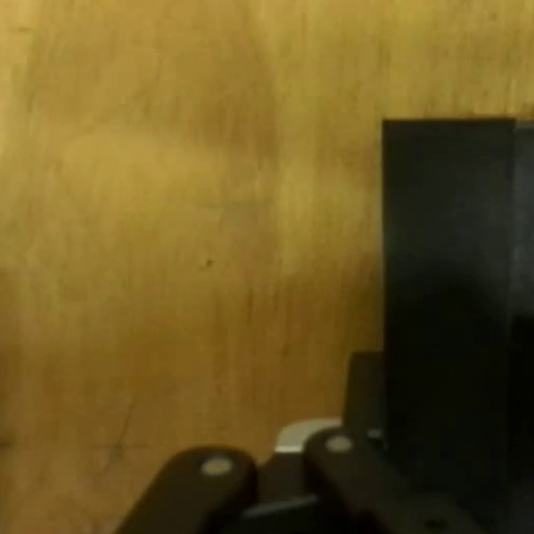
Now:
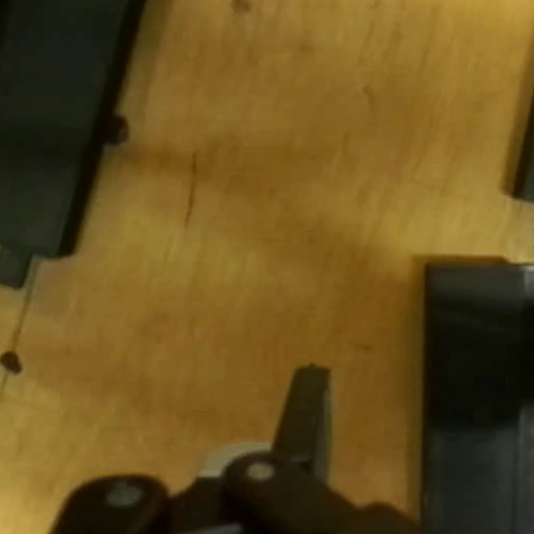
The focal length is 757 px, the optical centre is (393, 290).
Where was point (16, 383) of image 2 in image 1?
out of view
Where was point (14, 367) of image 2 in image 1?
out of view
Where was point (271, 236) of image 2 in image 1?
out of view
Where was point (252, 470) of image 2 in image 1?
on the gripper
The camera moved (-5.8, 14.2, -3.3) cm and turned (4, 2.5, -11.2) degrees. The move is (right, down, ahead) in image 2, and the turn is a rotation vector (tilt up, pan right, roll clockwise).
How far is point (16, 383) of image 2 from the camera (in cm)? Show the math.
In image 1: out of view, so can't triangulate
Depth by eye ≈ 21.0 cm
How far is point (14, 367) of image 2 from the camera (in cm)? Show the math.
In image 1: out of view, so can't triangulate
Depth by eye ≈ 21.0 cm
